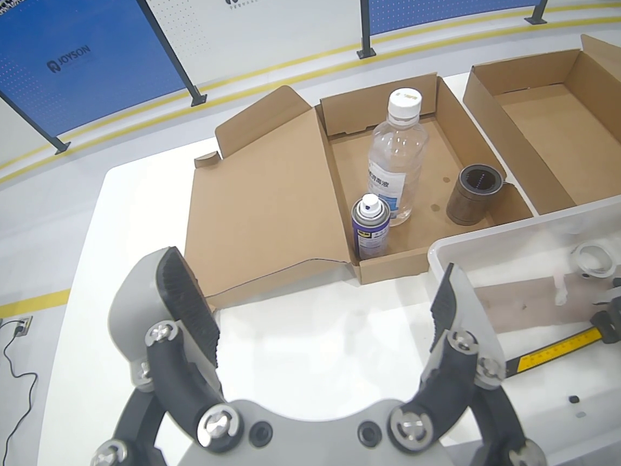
The true width of the black cylinder located at (x=480, y=182) is 4.8 cm.
The longest visible dimension of the black cylinder located at (x=480, y=182) is 8.2 cm.
Measured point to point, the matt brown cardboard box located at (x=268, y=222) and the black cylinder located at (x=480, y=182) are 29.2 cm apart.
